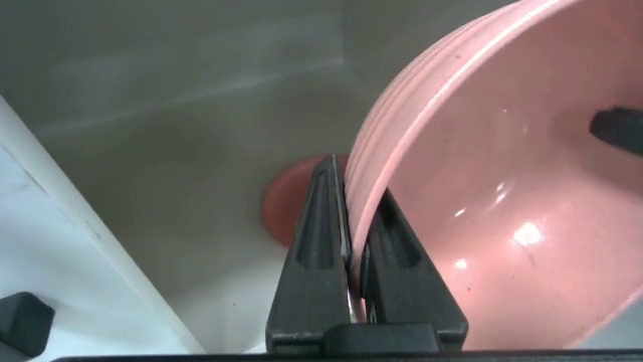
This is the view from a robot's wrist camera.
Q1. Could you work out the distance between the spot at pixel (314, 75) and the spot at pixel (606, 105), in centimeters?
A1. About 55.6 cm

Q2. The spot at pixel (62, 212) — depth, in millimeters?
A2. About 131 mm

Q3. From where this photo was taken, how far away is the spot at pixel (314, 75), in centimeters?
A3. About 63.5 cm

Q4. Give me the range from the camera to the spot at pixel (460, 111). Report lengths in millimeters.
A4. About 133 mm

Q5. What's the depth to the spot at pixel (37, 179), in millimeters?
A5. About 122 mm

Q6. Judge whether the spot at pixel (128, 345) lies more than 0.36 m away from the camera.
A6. No

